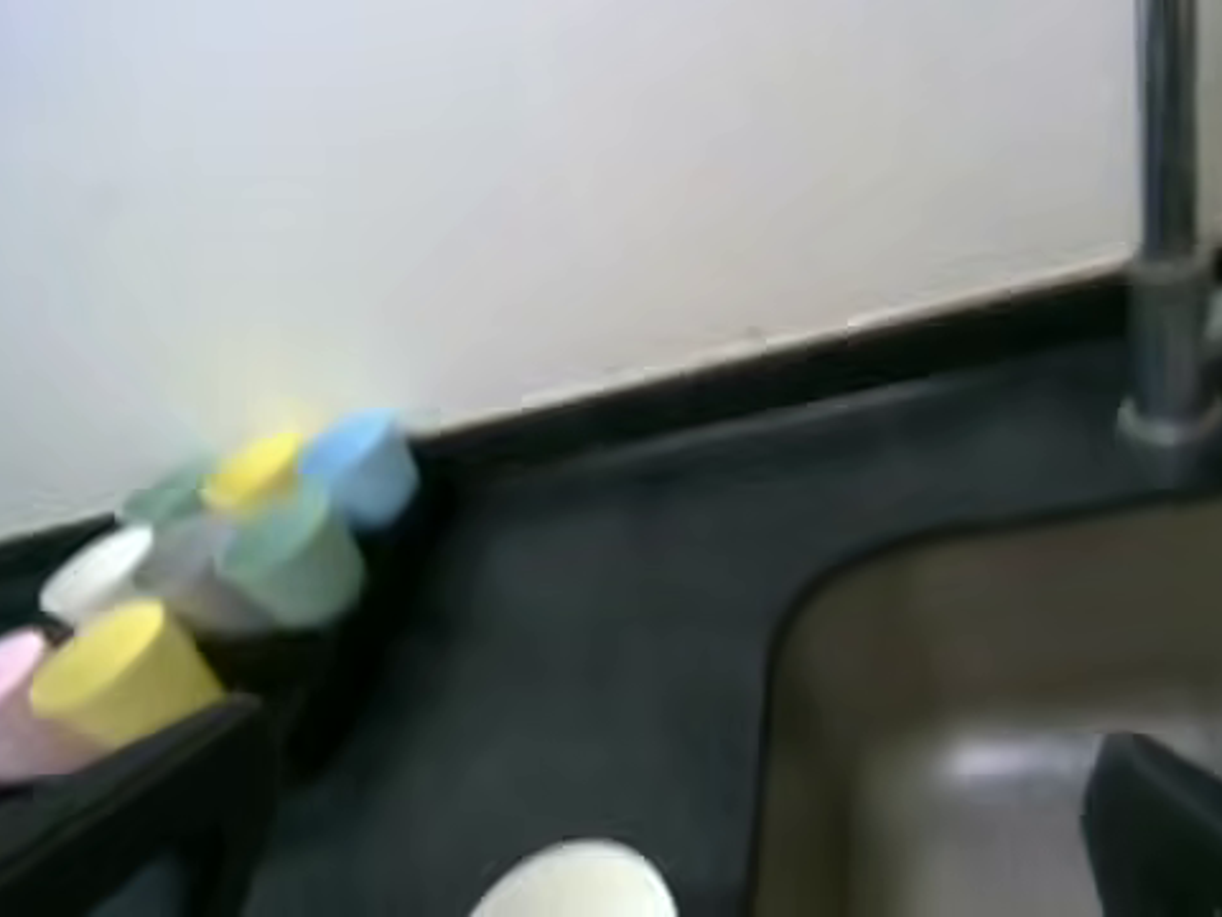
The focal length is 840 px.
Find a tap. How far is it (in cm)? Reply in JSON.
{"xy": [1202, 322], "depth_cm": 39.4}
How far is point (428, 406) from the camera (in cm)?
62.6
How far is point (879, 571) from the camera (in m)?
0.433
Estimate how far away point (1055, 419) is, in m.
0.463
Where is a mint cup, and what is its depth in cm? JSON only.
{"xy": [291, 559], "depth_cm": 49.2}
